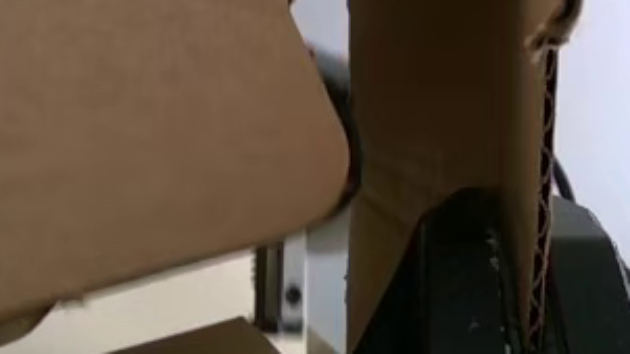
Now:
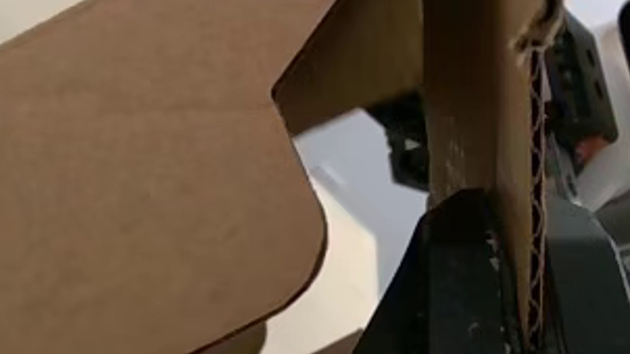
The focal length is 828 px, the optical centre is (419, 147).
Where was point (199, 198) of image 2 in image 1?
moved
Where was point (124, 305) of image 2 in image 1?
moved
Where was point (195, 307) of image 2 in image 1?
moved
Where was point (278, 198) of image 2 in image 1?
moved
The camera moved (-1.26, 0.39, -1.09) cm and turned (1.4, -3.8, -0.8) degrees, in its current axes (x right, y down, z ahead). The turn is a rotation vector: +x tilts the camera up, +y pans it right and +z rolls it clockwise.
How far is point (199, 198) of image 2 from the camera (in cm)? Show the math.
Same point in image 1: it moved, so can't triangulate
Depth by eye ≈ 7.3 cm
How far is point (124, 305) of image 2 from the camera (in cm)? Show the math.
Same point in image 1: it moved, so can't triangulate
Depth by eye ≈ 7.1 cm
